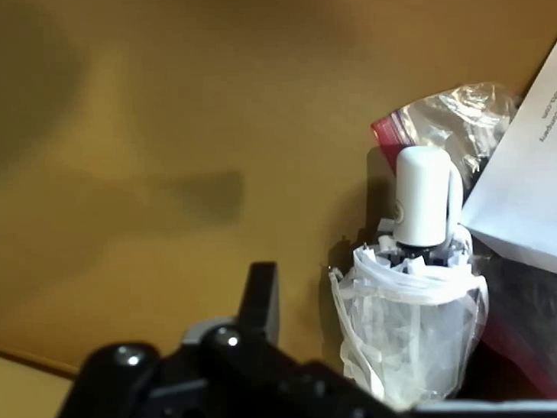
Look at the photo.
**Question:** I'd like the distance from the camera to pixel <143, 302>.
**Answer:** About 42.3 cm

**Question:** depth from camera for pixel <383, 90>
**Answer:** About 39.2 cm

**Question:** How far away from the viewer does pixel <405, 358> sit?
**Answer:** About 36.2 cm

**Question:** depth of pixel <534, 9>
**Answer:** About 39.9 cm

